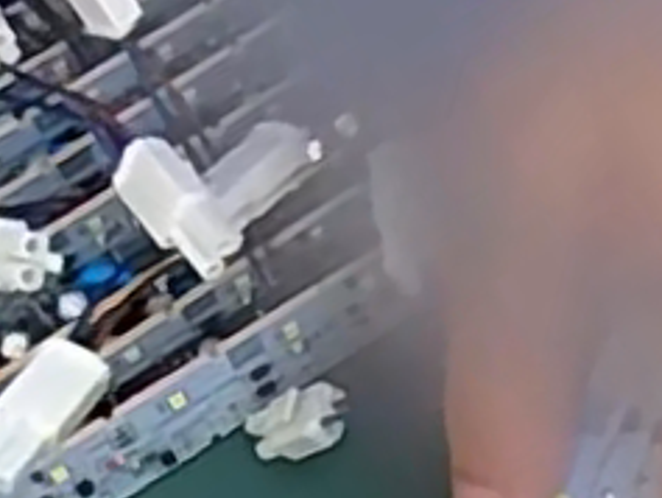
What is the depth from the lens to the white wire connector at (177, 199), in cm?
24.1
